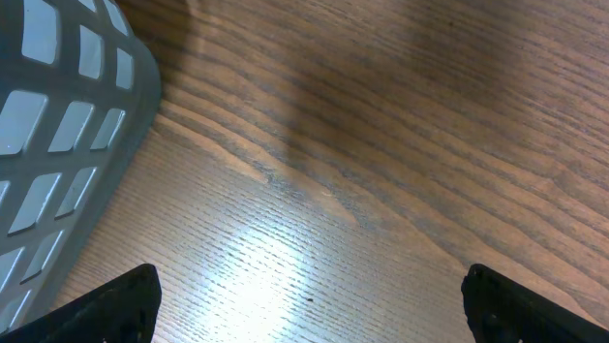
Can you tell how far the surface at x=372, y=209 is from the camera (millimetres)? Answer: 189
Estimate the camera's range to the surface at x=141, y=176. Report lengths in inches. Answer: 8
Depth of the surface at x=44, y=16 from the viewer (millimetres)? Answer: 98
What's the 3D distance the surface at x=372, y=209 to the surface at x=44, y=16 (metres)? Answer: 0.17
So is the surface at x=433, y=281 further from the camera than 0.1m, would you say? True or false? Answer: true
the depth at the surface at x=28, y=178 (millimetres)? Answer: 113
